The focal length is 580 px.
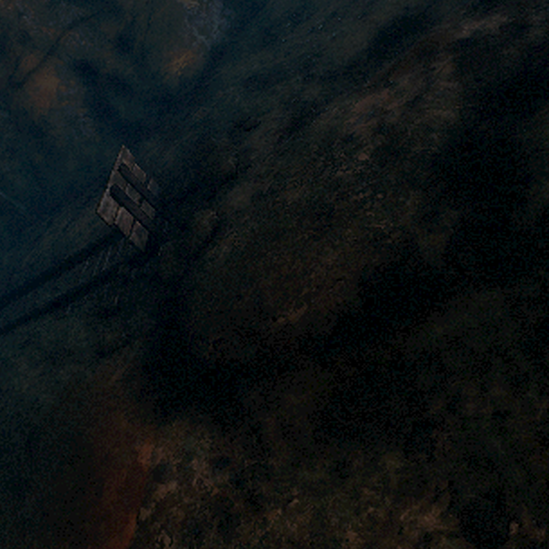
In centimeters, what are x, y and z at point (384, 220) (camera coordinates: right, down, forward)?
(66, -35, 383)

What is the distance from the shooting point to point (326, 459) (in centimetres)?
302

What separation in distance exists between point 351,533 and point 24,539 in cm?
244

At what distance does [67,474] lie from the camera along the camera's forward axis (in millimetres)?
3863

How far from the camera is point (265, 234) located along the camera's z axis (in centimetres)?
434

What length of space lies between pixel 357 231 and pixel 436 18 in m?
2.46

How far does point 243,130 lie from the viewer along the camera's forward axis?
5.87 metres

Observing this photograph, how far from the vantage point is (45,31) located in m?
8.14

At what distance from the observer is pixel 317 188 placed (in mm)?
4305

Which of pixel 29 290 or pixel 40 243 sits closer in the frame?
pixel 29 290

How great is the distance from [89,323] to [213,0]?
18.7 feet

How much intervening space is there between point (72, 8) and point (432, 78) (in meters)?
6.42

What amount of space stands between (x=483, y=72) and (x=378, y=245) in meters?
1.54

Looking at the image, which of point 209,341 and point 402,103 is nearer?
point 209,341

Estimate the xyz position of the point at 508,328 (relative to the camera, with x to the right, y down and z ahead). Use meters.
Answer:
(1.06, 0.24, 2.97)

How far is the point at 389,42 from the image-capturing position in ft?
17.9

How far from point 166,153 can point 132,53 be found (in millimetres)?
2461

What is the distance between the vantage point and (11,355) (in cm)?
576

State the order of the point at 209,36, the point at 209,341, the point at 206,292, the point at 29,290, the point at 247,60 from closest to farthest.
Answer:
1. the point at 209,341
2. the point at 206,292
3. the point at 29,290
4. the point at 247,60
5. the point at 209,36

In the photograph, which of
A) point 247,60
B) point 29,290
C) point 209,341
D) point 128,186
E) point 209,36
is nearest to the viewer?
point 209,341

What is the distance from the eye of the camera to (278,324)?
12.2ft

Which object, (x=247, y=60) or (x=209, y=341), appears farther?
(x=247, y=60)

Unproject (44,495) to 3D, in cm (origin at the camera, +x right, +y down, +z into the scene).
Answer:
(-164, 156, 392)
